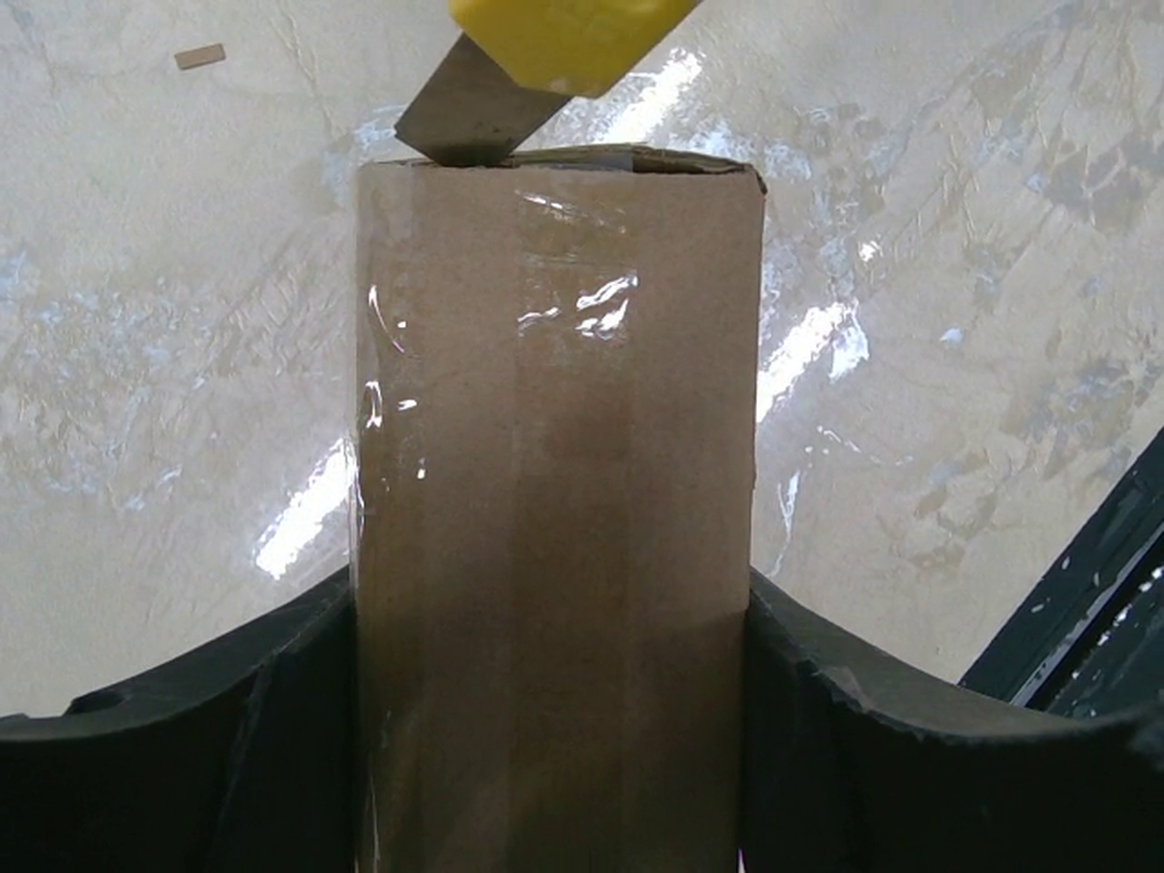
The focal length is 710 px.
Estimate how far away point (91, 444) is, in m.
0.273
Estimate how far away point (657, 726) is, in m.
0.107
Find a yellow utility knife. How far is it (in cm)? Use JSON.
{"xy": [528, 55], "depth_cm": 7.9}
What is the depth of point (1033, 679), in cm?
32.9
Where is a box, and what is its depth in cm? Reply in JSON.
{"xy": [559, 301], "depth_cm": 10.3}
